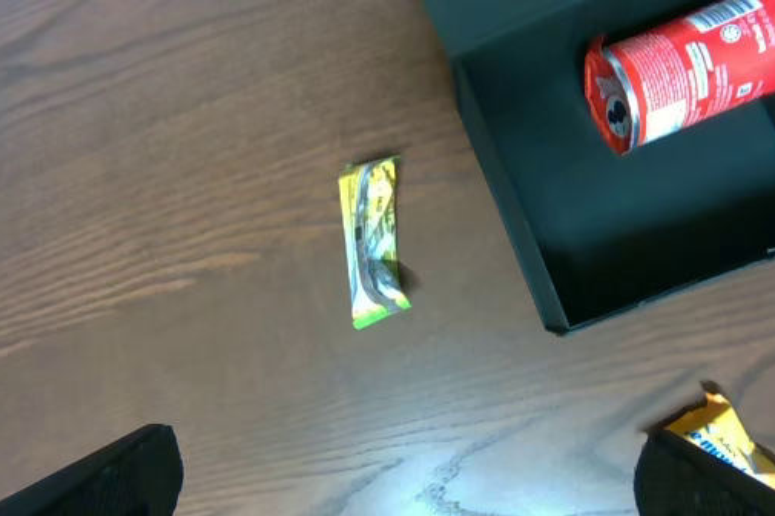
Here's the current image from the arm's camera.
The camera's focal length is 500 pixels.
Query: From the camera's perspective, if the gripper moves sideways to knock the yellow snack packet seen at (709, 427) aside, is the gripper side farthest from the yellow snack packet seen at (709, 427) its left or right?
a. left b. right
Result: a
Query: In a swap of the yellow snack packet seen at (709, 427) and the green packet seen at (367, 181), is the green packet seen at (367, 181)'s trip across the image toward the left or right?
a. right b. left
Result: a
